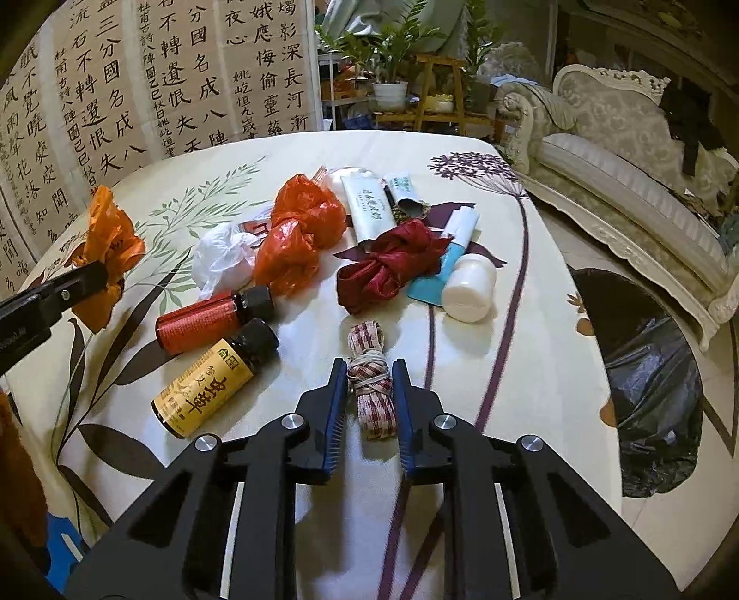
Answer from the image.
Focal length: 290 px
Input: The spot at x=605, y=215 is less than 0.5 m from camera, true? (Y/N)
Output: N
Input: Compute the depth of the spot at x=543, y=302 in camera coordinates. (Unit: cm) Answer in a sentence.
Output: From where the picture was taken, the spot at x=543, y=302 is about 15.4 cm away.
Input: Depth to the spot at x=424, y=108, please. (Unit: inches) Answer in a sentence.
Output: Along the camera's viewing axis, the spot at x=424, y=108 is 39.4 in out.
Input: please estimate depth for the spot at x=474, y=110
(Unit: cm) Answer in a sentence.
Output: The estimated depth of the spot at x=474, y=110 from the camera is 104.7 cm.
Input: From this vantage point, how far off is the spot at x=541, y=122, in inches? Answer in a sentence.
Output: In this image, the depth of the spot at x=541, y=122 is roughly 42.5 in.
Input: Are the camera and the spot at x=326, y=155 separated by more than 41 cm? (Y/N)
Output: N
